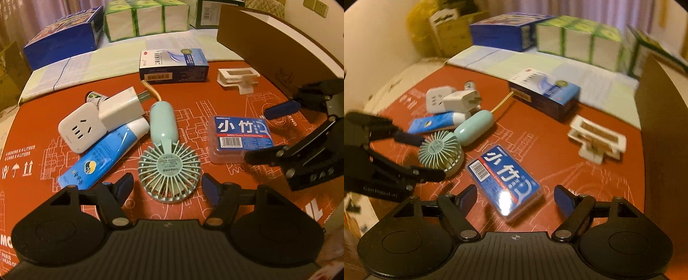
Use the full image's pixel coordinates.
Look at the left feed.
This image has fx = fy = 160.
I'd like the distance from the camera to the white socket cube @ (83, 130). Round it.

18 cm.

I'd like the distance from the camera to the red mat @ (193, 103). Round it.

25 cm.

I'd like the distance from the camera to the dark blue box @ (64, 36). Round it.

30 cm.

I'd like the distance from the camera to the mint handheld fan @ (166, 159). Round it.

15 cm.

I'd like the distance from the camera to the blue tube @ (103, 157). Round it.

18 cm.

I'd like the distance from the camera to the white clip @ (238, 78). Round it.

25 cm.

